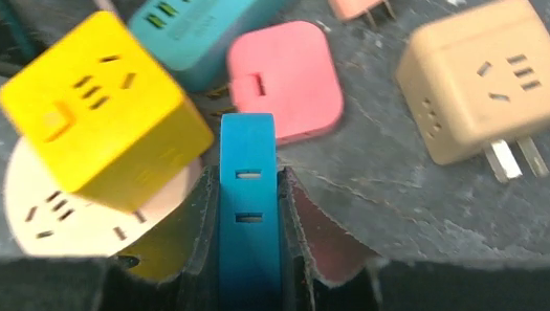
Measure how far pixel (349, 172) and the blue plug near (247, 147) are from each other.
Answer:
12.6cm
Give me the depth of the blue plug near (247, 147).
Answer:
13.2cm
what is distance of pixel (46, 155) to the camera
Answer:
17.0cm
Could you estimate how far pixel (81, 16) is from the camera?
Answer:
28.7cm
